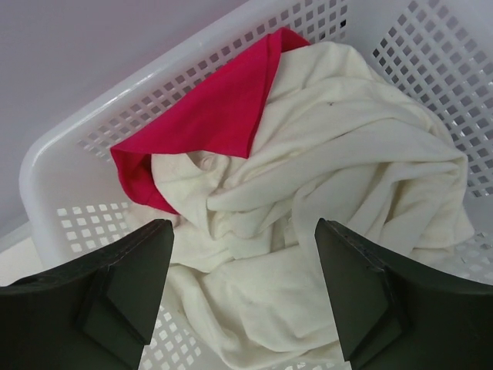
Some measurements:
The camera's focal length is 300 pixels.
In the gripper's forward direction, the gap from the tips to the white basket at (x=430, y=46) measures 151mm.
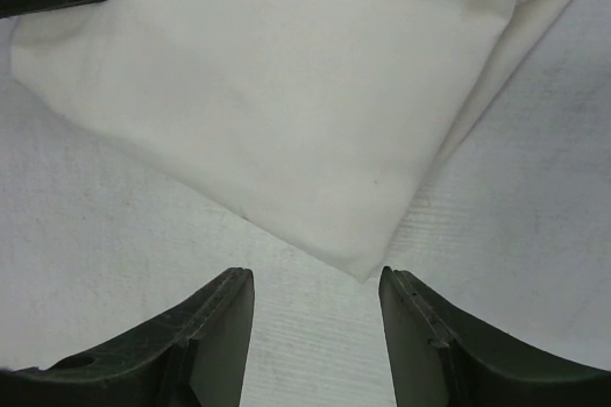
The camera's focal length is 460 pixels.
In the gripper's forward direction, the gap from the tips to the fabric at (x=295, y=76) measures 139mm.
